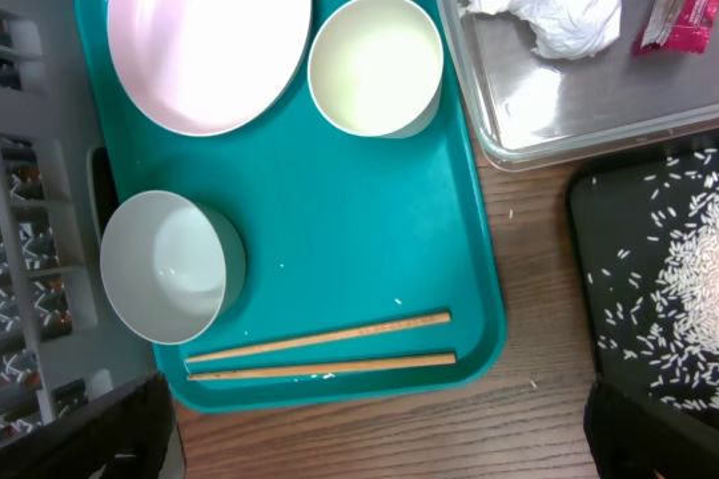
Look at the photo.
end effector line-up move for the white cup at (x=376, y=52) (mm):
left: 2, up: 65
the red wrapper approach depth from fingertips (mm):
183
the pink plate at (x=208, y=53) separation from fingertips (mm):
348
the red wrapper left-right relation to gripper:
right
the red wrapper vertical alignment error from the tool axis, hand camera (mm):
up: 78
